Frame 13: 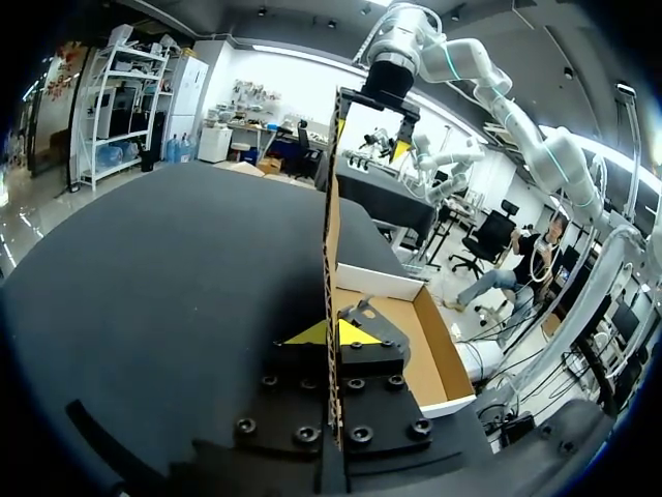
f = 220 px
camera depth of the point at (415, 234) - 1.7 metres
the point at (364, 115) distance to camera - 4.1 metres
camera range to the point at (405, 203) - 1.3 metres
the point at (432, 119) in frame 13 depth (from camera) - 4.3 metres
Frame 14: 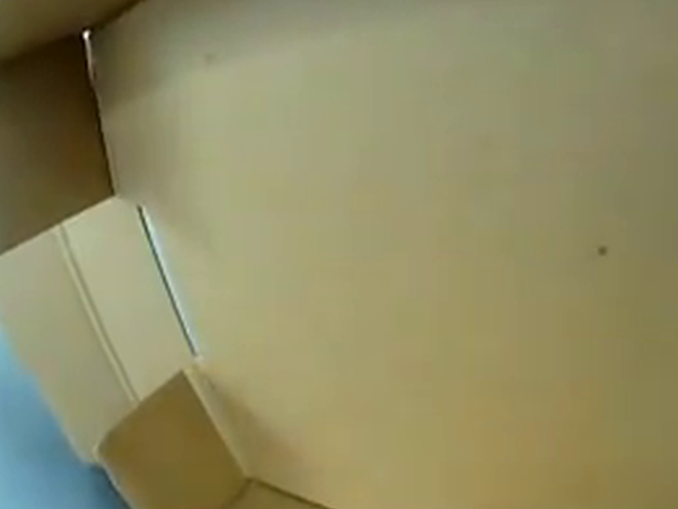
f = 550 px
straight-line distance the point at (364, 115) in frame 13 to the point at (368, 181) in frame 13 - 3.8 metres
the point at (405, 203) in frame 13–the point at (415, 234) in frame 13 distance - 0.5 metres
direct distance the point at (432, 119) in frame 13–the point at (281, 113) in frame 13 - 3.5 metres
